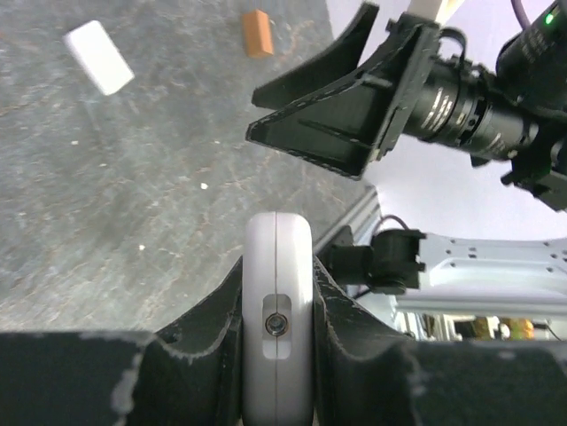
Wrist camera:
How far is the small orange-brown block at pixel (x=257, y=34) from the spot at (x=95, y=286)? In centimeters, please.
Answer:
~34.6 centimeters.
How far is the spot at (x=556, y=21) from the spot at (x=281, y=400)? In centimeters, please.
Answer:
~26.2 centimeters.
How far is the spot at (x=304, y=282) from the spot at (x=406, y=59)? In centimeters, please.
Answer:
~17.9 centimeters.
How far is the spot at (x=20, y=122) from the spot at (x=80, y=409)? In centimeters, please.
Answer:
~27.7 centimeters.
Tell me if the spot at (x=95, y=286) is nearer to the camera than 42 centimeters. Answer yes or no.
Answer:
Yes.
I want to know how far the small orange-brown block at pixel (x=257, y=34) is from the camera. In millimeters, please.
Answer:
~466 millimeters.
